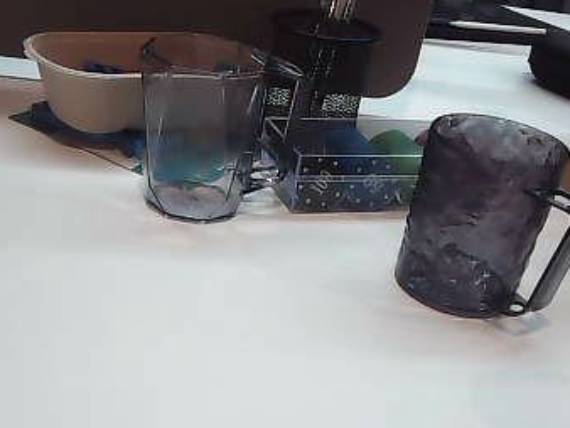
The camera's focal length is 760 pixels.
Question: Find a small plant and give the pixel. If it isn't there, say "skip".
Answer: skip

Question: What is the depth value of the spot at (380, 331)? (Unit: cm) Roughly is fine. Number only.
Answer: 41

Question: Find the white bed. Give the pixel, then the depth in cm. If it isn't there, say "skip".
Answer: skip

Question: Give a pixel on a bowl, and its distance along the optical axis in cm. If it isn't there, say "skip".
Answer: (90, 76), 53 cm

